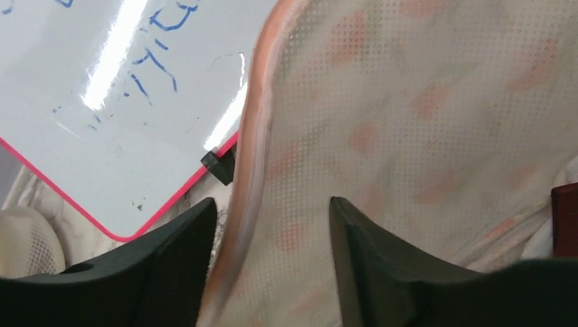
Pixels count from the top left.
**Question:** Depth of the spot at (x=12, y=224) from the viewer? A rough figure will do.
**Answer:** about 16in

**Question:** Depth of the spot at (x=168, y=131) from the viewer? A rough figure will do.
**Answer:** about 11in

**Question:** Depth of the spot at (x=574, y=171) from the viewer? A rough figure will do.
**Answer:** about 8in

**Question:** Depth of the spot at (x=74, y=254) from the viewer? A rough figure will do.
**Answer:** about 17in

